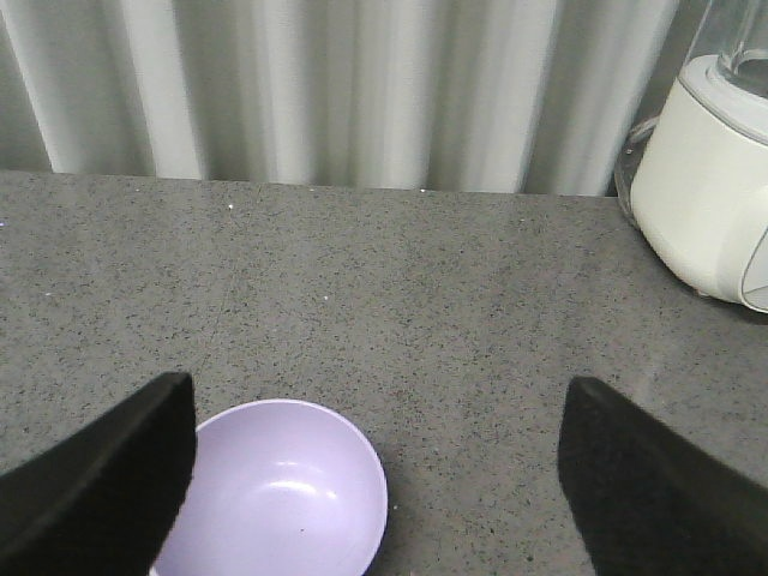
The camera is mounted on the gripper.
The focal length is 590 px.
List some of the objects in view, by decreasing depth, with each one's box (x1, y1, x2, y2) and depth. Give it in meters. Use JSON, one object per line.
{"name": "white curtain", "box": [0, 0, 677, 194], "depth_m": 0.639}
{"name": "white kitchen appliance", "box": [629, 0, 768, 312], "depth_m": 0.521}
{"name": "light purple plate", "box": [155, 400, 388, 576], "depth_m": 0.384}

